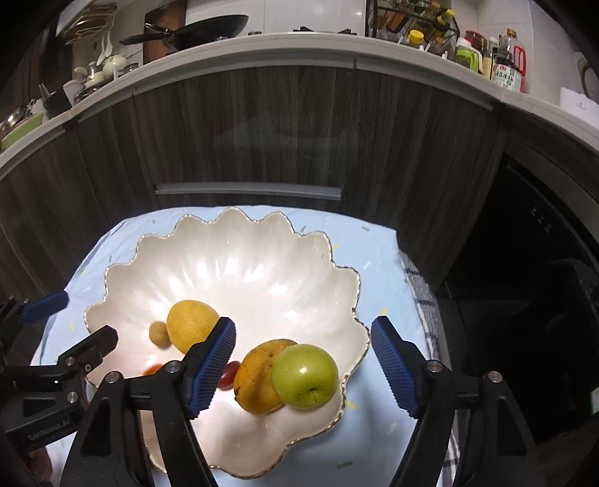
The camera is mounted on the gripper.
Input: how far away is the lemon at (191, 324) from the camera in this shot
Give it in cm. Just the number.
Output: 17.6
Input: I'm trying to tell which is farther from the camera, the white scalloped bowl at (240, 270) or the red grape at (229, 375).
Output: white scalloped bowl
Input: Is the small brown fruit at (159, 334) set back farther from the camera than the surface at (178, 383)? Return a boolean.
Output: True
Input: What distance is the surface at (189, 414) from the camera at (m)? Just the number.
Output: 0.057
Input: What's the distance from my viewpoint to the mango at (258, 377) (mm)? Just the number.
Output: 161
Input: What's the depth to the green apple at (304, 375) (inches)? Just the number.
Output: 5.3
